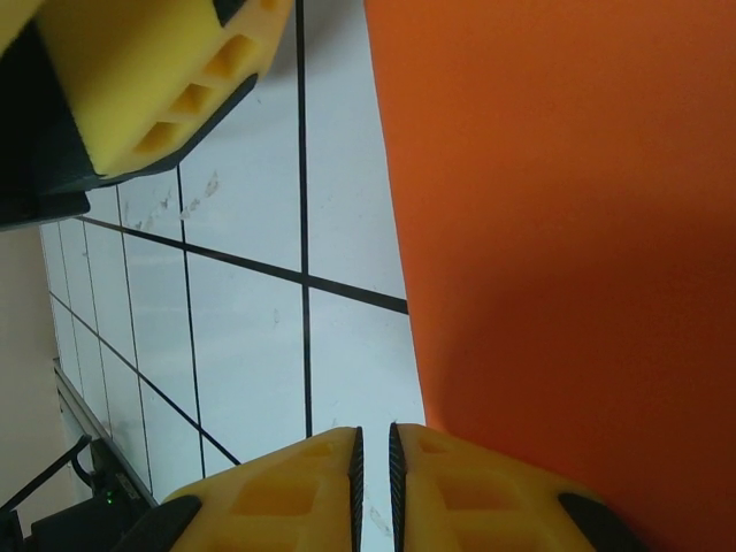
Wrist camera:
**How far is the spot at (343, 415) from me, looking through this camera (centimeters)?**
15.0 centimeters, roughly.

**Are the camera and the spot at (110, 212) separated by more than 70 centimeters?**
No

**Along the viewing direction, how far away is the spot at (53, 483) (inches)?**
23.9 inches.

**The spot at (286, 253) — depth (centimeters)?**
I'd estimate 15.9 centimeters.

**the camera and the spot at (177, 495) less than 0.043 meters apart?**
No

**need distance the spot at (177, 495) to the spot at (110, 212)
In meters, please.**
Best guess: 0.290 meters.

